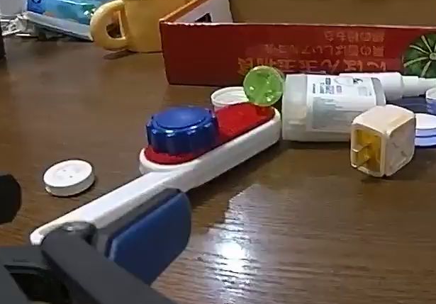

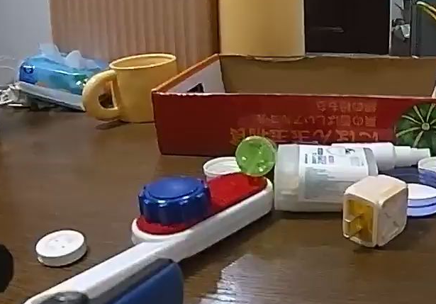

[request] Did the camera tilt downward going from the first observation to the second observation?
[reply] No.
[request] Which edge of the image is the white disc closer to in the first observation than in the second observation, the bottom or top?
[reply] Top.
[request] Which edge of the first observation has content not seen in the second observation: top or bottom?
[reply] Bottom.
